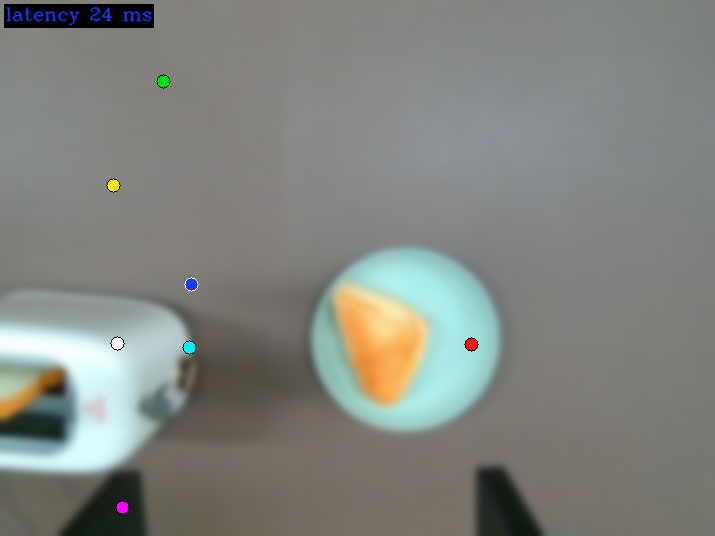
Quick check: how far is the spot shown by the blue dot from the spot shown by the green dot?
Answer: approx. 222 millimeters
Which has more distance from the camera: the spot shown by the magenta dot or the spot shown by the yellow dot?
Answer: the spot shown by the yellow dot
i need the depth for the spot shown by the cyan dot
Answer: approx. 636 millimeters
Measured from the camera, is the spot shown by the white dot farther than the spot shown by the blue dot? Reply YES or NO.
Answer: NO
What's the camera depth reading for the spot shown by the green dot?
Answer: approx. 603 millimeters
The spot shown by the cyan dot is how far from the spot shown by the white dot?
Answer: approx. 143 millimeters
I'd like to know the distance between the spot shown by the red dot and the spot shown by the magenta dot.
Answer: approx. 527 millimeters
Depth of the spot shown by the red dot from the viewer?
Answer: approx. 621 millimeters
